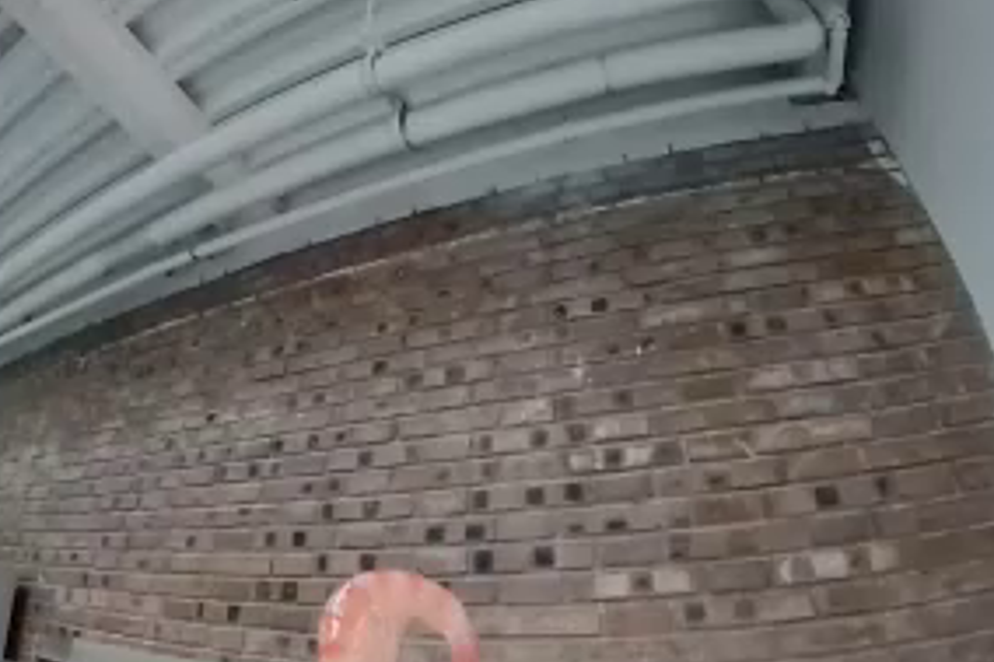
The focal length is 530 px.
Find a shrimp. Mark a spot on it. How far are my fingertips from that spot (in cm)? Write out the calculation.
Where the fingertips would meet: pixel (433, 660), depth ≈ 10.7 cm
Shrimp: pixel (362, 621), depth ≈ 12.2 cm
Forward = object depth - fingertip depth = 12.2 - 10.7 = 1.5 cm
Right of the fingertips ≈ -1.8 cm
Down from the fingertips ≈ -0.2 cm
Straight-line distance = sqrt(forward^2 + right^2 + down^2) = sqrt(1.5^2 + (-1.8)^2 + (-0.2)^2) = 2.4 cm
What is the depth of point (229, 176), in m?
1.342
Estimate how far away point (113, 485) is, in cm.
141.3
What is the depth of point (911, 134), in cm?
90.9
